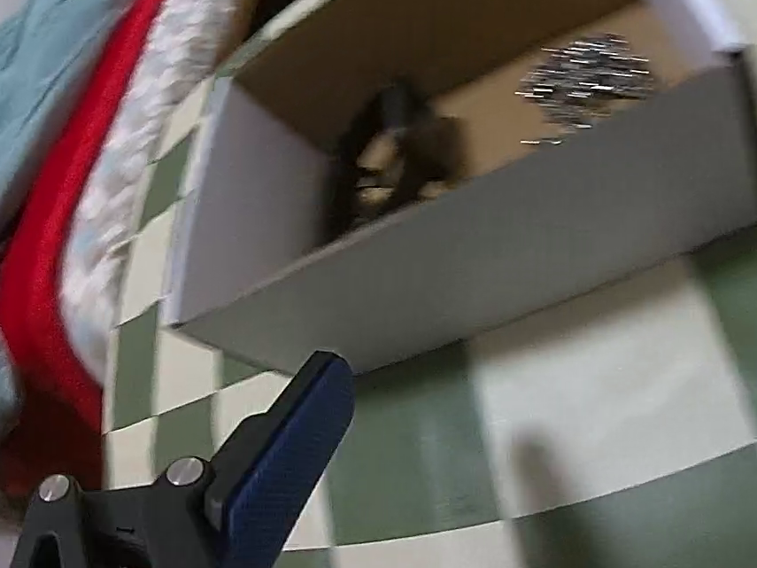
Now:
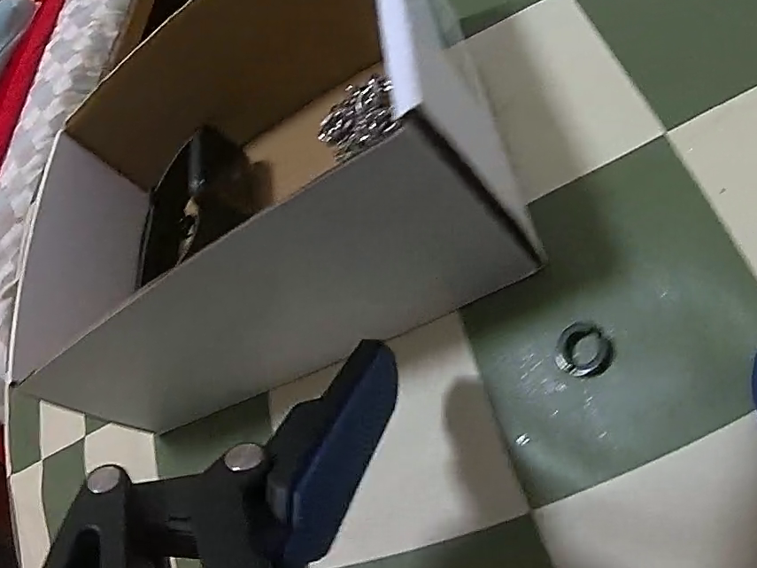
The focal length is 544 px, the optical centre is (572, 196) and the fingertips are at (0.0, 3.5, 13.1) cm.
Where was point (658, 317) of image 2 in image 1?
out of view
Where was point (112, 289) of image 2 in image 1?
[288, 237]
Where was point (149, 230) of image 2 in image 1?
[332, 180]
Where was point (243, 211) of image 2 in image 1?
[443, 162]
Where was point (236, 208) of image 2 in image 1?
[436, 159]
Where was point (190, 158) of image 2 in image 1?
[387, 107]
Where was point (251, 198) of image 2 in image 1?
[449, 151]
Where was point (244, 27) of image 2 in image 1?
out of view
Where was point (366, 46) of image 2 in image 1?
[565, 12]
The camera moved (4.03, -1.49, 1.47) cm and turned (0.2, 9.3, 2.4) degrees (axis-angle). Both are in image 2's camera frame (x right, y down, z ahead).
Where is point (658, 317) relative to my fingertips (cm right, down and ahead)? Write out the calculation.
Same point in image 1: out of view, so can't triangulate
Estimated depth ≈ 13.2 cm
Right of the camera = (x - centre x) × depth / focal length = (658 - 572) × 13.2 / 544 = 2.1 cm
Down from the camera = (y - centre y) × depth / focal length = (317 - 196) × 13.2 / 544 = 2.9 cm
From the fingertips = (right, down, depth) - fingertips = (2.1, 2.9, 13.2) - (0.0, 3.5, 13.1) = (2.1, -0.6, 0.1) cm
Between the fingers? maybe
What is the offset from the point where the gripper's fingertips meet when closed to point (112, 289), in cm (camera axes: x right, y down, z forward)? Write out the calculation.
Same point in image 1: (288, 237)
Lens distortion: too large to triangulate
Estimated depth ≈ 16.0 cm
Right of the camera ≈ -18.7 cm
Down from the camera ≈ 3.8 cm
From the fingertips = (right, down, depth) - fingertips = (-18.7, 3.8, 16.0) - (0.0, 3.5, 13.1) = (-18.7, 0.3, 2.9) cm
Between the fingers? no
